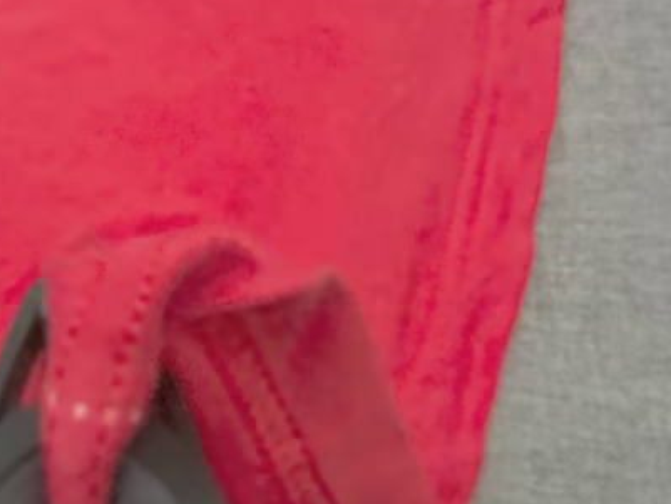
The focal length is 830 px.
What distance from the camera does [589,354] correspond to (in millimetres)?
164

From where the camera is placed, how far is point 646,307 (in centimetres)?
16.8

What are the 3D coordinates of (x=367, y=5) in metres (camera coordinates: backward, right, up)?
(-0.213, 0.007, 0.061)

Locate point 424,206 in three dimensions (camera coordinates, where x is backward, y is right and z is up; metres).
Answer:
(-0.179, 0.017, 0.009)

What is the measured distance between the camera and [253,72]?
0.675 ft

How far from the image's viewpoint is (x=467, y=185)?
18.5 centimetres

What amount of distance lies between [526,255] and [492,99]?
4.1 centimetres

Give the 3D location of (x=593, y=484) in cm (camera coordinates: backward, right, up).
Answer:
(-15.0, 4.0, -3.8)

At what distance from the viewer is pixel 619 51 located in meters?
0.210

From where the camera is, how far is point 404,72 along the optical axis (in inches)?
7.86

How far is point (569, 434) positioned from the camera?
155 mm

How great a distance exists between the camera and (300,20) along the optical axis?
0.214 m

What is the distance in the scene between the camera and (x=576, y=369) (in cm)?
16.2
